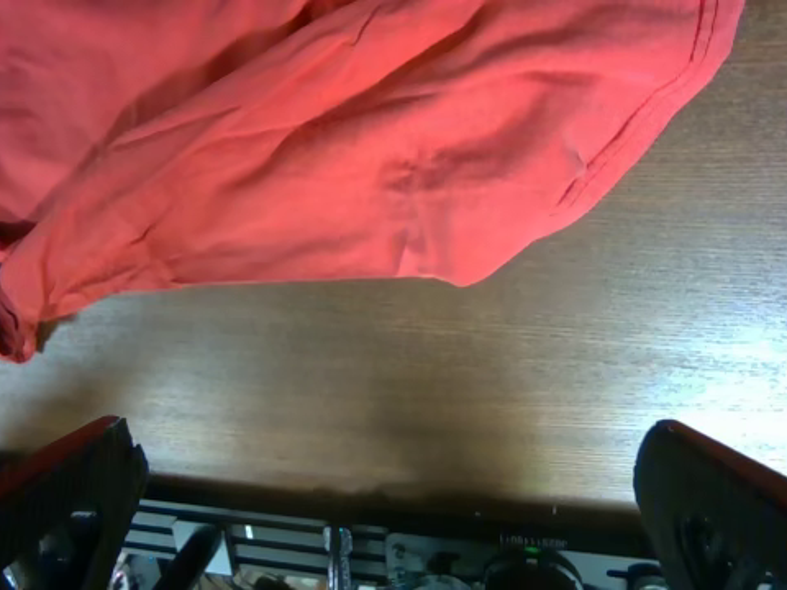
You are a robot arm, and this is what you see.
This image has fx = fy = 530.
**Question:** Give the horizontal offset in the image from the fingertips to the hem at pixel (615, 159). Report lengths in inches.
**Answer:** Close to 4.6 inches to the right.

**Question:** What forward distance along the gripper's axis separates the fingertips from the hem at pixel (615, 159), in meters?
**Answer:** That'd be 0.210 meters.

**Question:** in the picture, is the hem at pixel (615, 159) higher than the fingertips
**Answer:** Yes.

